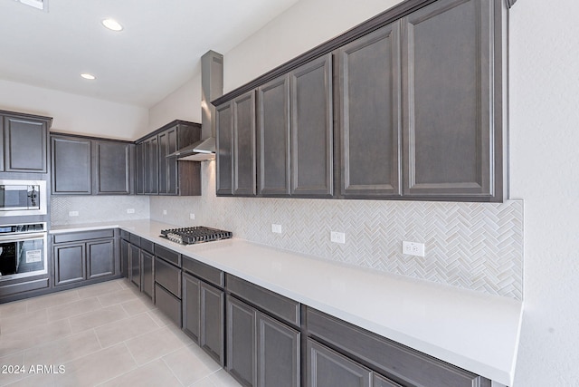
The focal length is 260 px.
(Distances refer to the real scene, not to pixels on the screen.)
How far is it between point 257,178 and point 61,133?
367 centimetres

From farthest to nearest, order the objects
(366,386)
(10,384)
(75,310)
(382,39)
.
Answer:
1. (75,310)
2. (10,384)
3. (382,39)
4. (366,386)

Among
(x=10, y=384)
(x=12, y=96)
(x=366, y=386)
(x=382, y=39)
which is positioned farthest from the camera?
(x=12, y=96)

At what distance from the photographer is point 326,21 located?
6.89 ft

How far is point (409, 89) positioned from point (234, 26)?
2.12 metres

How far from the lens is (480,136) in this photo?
1.08 meters

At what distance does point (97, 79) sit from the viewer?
3.84 m

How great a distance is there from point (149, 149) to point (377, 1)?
3.74m

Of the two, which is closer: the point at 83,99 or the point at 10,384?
the point at 10,384

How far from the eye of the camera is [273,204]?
2557 millimetres

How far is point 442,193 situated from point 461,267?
53cm

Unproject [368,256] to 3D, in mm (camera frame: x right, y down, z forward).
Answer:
(547, 431, 1825)

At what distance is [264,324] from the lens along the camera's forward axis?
169 cm

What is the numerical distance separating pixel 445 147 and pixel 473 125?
131 millimetres

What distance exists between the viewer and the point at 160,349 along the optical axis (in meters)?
2.46

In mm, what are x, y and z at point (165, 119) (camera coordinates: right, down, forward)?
(-2171, -1295, 4609)

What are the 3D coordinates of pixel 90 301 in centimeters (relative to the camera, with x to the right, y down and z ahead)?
(-266, 144, 353)

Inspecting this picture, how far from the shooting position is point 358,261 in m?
1.88

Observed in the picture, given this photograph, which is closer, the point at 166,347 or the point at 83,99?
the point at 166,347

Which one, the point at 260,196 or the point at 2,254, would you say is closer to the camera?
the point at 260,196

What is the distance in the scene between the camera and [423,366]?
989 millimetres

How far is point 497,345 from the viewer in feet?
3.06

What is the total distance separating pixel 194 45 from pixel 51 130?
120 inches
